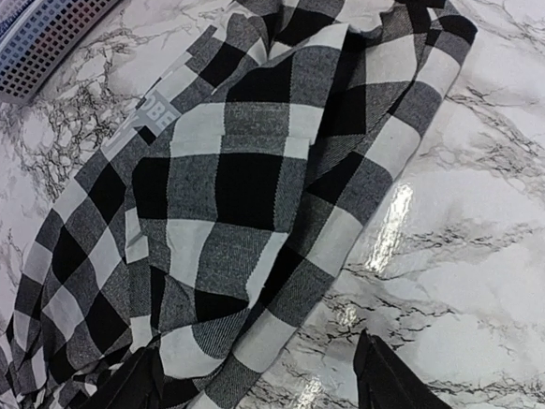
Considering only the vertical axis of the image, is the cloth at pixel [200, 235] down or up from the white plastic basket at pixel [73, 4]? down
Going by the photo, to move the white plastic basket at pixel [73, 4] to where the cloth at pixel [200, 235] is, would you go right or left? right
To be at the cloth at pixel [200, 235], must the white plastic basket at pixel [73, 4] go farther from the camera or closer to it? closer
